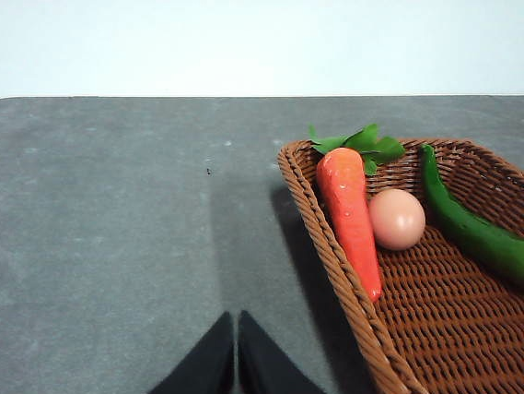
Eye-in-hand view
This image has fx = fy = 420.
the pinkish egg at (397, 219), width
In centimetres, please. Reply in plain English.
The true width of the pinkish egg at (397, 219) is 4.1 centimetres.
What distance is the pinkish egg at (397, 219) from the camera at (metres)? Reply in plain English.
The depth of the pinkish egg at (397, 219) is 0.314 metres.
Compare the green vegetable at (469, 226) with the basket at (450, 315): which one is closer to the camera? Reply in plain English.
Between the green vegetable at (469, 226) and the basket at (450, 315), the lens is nearest to the basket.
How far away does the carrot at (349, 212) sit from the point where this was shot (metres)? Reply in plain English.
The depth of the carrot at (349, 212) is 0.314 metres.
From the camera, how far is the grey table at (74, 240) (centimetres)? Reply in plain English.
From where the picture was taken, the grey table at (74, 240) is about 35.7 centimetres away.
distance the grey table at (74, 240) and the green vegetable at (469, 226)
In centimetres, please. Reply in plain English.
Between the grey table at (74, 240) and the green vegetable at (469, 226), the distance is 32.0 centimetres.
